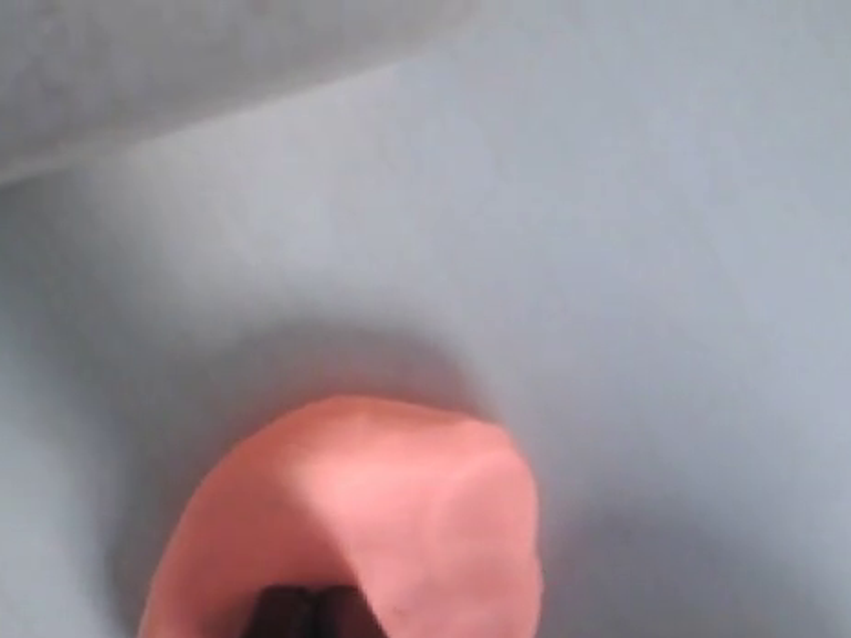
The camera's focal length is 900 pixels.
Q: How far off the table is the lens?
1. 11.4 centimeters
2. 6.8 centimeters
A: 1
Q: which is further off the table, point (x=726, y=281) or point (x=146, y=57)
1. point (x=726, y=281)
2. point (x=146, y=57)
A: 2
